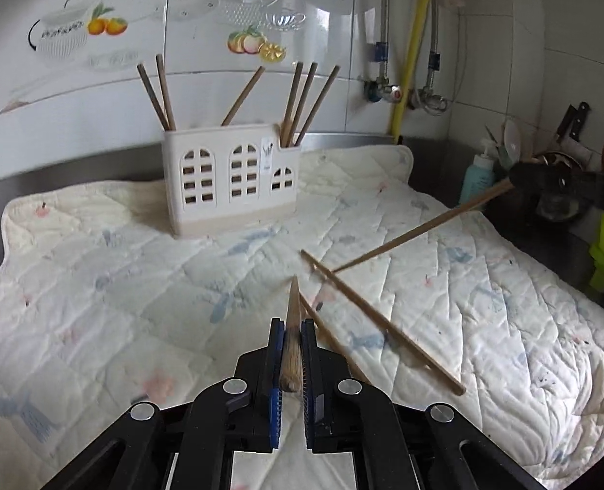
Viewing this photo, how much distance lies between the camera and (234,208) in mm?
397

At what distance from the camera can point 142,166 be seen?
0.400 meters

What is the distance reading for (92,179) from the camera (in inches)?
14.42

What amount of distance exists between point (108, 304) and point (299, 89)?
1.460 ft

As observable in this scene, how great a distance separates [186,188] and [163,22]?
0.276 m

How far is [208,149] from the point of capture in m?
0.339

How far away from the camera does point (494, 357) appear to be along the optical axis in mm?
222

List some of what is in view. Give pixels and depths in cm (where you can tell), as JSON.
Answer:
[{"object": "white house-shaped utensil holder", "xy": [233, 186], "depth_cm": 38.0}, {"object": "quilted cloth", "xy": [121, 302], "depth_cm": 25.5}, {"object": "chopstick", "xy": [293, 297]}]

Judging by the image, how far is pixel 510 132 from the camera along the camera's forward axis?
47.7cm

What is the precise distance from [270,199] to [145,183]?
189 millimetres

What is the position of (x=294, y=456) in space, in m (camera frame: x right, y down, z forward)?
(-0.004, 0.130, 0.151)

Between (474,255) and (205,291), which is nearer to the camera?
(205,291)

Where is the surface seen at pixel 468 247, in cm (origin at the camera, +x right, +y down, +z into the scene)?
(24.7, 0.3, 39.8)

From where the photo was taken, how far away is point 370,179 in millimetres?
589

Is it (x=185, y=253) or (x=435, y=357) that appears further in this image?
(x=185, y=253)

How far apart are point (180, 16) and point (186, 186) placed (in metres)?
0.281

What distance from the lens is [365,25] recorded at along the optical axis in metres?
0.458

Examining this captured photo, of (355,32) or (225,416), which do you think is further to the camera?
(355,32)
